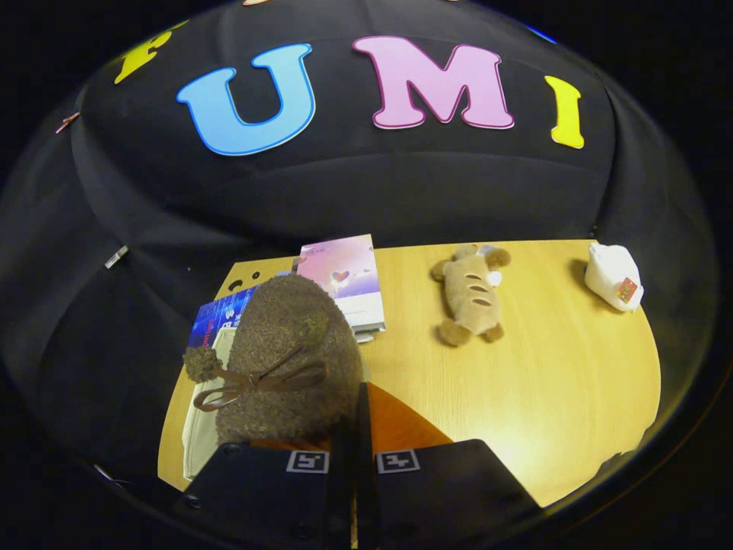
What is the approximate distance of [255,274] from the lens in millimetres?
712

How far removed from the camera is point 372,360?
420 millimetres

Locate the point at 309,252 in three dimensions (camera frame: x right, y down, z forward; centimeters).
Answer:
(-12.0, -5.5, 51.8)

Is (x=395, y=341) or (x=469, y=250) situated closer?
(x=395, y=341)

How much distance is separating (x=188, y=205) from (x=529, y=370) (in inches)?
37.66

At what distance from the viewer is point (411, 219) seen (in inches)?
25.87

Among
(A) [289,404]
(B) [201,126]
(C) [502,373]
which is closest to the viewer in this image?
(A) [289,404]

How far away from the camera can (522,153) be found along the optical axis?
0.504 meters

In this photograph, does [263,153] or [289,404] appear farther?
[263,153]

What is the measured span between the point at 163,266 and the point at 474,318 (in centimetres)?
102.2

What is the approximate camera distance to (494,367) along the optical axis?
367 millimetres

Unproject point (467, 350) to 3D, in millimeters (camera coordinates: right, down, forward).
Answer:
(183, 152, 405)

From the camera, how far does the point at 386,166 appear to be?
1.793 ft

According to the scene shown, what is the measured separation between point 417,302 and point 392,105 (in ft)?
1.643

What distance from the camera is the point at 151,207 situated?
56.5 centimetres

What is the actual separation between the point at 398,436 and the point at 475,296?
1.242 ft

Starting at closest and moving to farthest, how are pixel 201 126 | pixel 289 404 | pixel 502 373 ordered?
pixel 289 404 → pixel 502 373 → pixel 201 126

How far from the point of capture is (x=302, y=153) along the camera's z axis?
0.508m

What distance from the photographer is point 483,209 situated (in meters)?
0.635

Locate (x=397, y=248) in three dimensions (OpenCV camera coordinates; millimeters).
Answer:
(81, -79, 651)

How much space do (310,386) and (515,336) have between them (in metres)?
0.438

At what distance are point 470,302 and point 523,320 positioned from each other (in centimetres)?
14.6

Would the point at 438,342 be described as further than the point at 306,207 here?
No
